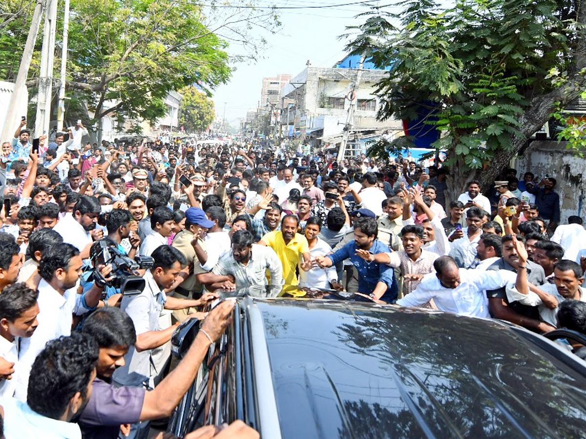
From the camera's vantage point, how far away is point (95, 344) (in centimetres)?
280

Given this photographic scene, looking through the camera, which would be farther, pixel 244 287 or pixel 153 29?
pixel 153 29

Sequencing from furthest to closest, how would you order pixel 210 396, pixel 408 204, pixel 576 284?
pixel 408 204
pixel 576 284
pixel 210 396

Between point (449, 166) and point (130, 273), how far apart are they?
9.09 m

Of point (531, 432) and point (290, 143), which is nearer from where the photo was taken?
point (531, 432)

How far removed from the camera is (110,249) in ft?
13.8

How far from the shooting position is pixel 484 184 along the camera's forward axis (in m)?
12.4

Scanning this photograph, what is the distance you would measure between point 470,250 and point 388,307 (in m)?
3.72

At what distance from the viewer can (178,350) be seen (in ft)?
11.5

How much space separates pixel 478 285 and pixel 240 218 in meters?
2.71

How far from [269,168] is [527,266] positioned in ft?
40.8

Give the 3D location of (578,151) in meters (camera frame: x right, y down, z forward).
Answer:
(4.29, -1.02, 9.48)

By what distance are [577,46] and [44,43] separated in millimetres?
13007

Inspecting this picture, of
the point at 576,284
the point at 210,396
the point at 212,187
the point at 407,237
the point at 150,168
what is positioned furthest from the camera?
the point at 150,168

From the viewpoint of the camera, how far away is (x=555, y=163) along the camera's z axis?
12.5 metres

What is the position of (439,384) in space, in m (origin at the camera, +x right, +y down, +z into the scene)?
(0.55, 0.62, 2.38)

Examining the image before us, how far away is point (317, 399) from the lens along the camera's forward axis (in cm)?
225

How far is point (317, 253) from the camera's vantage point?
255 inches

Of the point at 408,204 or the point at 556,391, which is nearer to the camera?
the point at 556,391

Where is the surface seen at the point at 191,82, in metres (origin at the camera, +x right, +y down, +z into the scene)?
(-4.24, -5.72, 26.27)

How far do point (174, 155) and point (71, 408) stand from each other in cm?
1809

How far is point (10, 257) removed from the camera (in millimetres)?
4223

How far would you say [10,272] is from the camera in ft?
14.0
